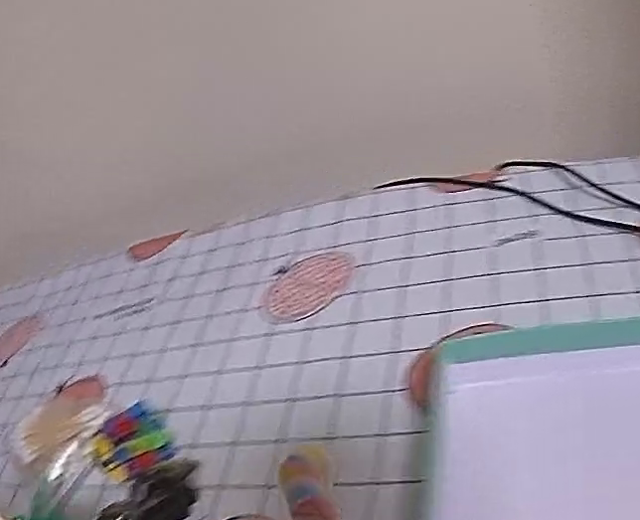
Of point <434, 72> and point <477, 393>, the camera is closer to point <477, 393>.
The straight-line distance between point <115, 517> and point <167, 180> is 34.6 cm.
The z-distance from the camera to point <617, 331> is 26.2 cm.
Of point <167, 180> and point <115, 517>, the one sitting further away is point <167, 180>.
